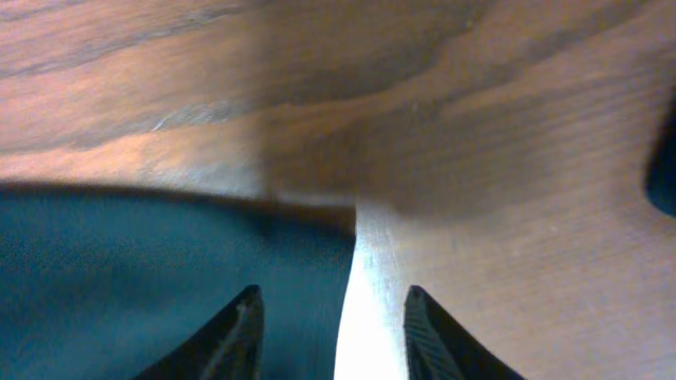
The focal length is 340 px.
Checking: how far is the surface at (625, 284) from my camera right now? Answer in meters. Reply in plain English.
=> From the lens, the surface at (625, 284) is about 0.131 meters away.
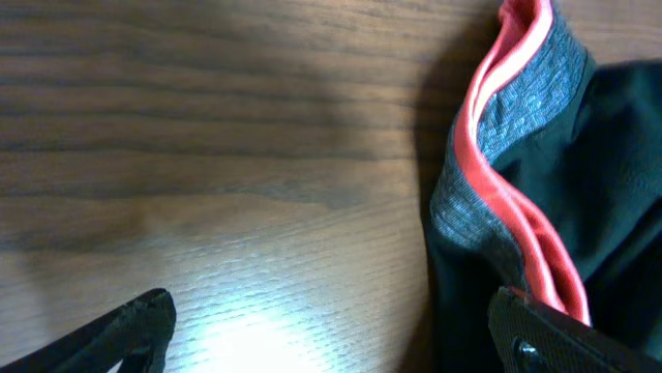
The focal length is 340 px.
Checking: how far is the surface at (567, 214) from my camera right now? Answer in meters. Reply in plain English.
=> From the lens, the surface at (567, 214) is about 0.159 meters away.
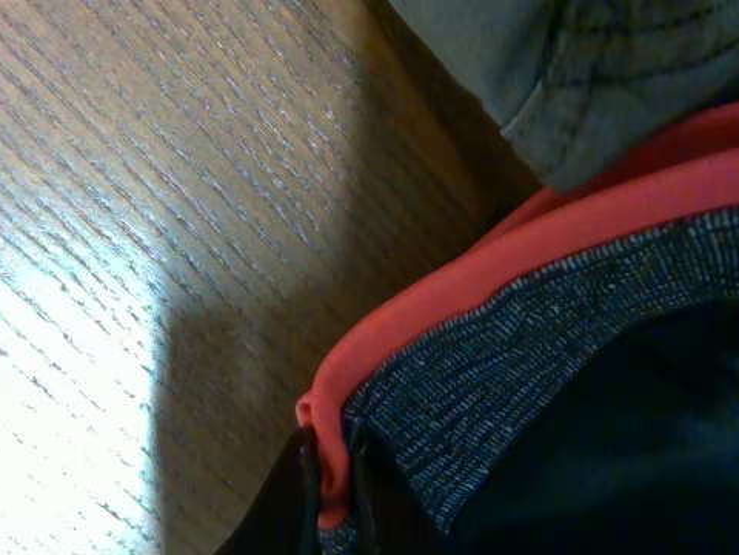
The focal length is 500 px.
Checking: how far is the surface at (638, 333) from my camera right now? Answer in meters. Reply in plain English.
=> From the lens, the surface at (638, 333) is about 0.102 meters away.
